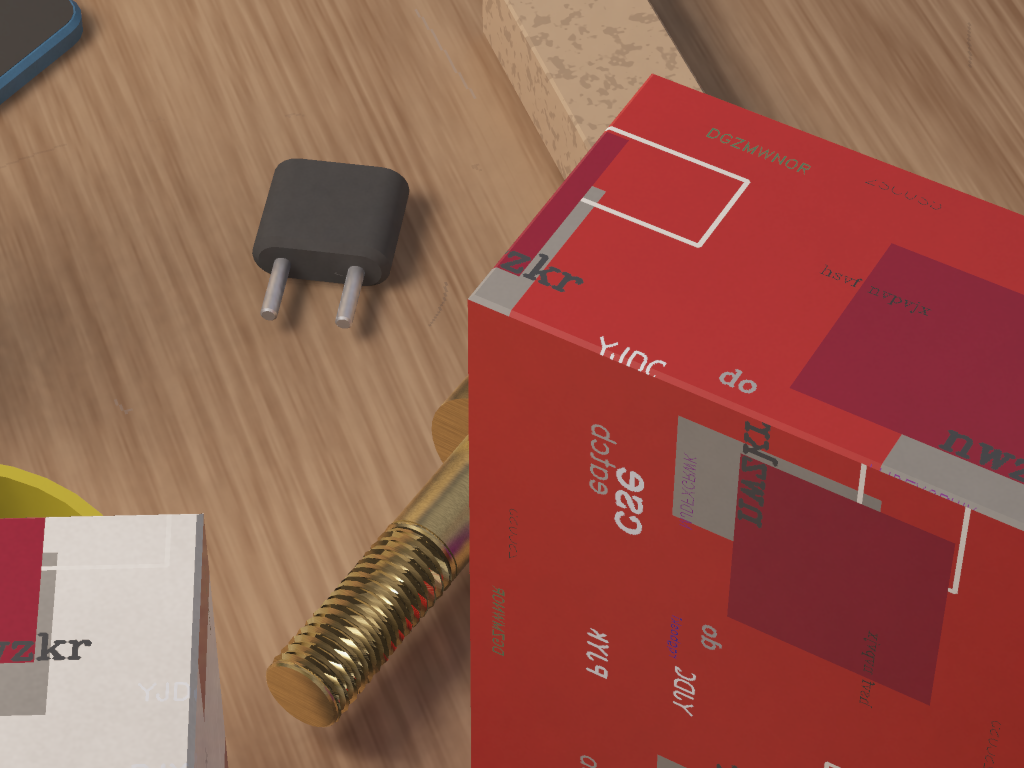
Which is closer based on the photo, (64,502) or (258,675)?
(64,502)

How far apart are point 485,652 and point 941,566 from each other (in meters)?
0.113

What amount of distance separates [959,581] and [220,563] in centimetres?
29.4

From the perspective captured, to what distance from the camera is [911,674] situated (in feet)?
1.820

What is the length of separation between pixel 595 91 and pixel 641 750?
0.954 feet

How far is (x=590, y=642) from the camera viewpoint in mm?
597

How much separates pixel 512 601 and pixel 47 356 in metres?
0.266

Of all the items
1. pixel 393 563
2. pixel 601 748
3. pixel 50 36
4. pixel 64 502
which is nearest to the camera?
pixel 601 748

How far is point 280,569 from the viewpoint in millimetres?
789

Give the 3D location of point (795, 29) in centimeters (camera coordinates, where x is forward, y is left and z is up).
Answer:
(92.1, -7.8, 9.8)

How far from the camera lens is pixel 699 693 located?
0.590 m

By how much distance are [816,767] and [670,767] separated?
0.034 meters

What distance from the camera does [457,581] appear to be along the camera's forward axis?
0.787 m

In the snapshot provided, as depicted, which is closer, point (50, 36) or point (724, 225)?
point (724, 225)

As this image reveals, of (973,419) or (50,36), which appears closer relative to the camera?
(973,419)

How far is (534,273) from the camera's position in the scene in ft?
1.814

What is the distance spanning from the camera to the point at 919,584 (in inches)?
21.19

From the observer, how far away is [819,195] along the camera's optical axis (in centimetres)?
56.6

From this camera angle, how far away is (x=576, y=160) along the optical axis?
2.832 feet

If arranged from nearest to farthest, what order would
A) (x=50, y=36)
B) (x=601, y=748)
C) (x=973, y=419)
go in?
(x=973, y=419)
(x=601, y=748)
(x=50, y=36)

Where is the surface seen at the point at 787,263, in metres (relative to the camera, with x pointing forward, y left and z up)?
(0.555, -0.046, 0.020)

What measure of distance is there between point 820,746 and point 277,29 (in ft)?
1.289

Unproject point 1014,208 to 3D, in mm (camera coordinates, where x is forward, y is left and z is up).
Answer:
(873, -131, 46)
